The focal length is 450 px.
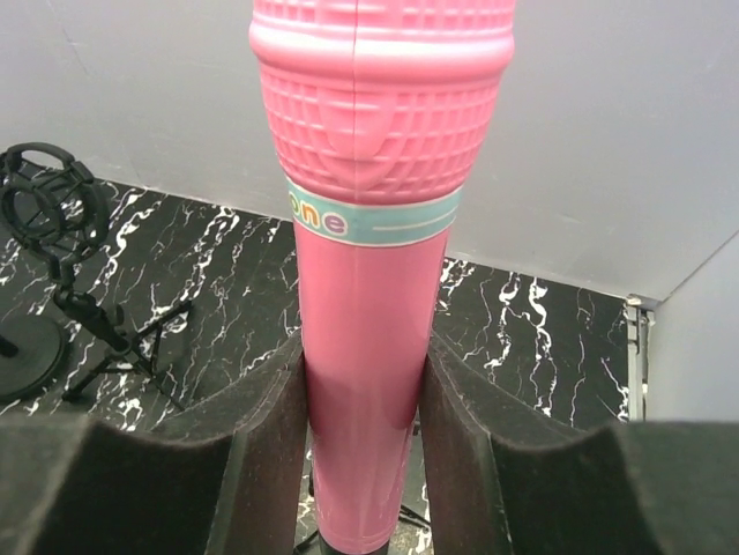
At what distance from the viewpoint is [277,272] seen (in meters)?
0.64

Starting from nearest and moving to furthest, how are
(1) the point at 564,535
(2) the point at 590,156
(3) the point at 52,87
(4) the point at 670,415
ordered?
(1) the point at 564,535 → (2) the point at 590,156 → (4) the point at 670,415 → (3) the point at 52,87

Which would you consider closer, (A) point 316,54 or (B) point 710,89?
(A) point 316,54

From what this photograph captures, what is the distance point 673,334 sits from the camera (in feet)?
1.83

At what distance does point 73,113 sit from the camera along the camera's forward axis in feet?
2.08

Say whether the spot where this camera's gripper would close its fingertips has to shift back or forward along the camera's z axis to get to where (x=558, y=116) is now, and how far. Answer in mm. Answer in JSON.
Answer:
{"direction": "forward", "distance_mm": 293}

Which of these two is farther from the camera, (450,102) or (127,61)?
(127,61)

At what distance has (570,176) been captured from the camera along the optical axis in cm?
49.4

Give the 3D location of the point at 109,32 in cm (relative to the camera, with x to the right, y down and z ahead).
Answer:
(-29.6, -28.2, 50.7)

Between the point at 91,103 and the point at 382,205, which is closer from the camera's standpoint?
the point at 382,205

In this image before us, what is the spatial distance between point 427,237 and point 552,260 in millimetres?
572

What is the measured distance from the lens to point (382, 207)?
8.1cm

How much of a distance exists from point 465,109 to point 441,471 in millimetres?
71

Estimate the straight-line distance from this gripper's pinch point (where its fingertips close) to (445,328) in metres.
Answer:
0.46

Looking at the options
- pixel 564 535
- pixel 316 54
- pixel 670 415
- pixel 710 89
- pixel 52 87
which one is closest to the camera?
pixel 564 535

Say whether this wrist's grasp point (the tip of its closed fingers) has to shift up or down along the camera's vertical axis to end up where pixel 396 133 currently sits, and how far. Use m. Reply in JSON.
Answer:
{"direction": "up", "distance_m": 0.043}

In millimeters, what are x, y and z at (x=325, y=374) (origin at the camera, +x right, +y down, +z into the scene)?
(-11, 23, 113)

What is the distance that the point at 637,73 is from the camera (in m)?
0.39

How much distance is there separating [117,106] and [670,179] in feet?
2.22

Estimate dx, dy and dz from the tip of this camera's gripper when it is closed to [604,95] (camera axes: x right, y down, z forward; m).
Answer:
(0.217, -0.191, 0.263)

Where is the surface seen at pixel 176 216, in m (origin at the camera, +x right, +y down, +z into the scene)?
(-0.300, -0.101, 0.696)

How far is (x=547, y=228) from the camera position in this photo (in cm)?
56.6

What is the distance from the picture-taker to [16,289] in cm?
62.8

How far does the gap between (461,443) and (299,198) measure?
0.174ft

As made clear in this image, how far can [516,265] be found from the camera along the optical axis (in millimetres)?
638

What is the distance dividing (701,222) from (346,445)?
21.00 inches

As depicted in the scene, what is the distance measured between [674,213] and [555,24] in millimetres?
256
